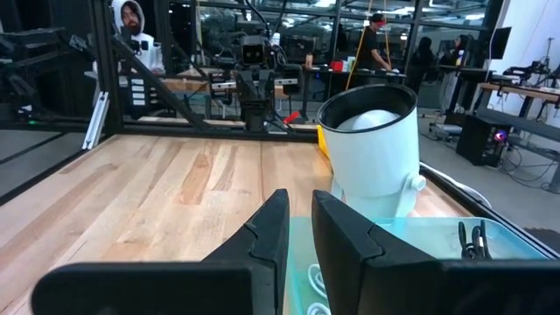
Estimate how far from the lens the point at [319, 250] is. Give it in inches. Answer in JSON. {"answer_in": 3.8}
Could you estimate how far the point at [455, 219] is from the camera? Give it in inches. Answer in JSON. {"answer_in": 13.0}
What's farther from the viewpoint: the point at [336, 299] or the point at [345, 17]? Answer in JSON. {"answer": "point at [345, 17]"}
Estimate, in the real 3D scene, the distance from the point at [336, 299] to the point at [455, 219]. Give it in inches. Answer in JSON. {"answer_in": 12.4}
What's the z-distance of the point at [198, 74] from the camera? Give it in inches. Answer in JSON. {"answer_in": 72.9}
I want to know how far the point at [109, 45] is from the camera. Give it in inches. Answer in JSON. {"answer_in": 25.6}
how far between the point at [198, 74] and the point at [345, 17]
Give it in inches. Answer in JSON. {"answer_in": 115.8}
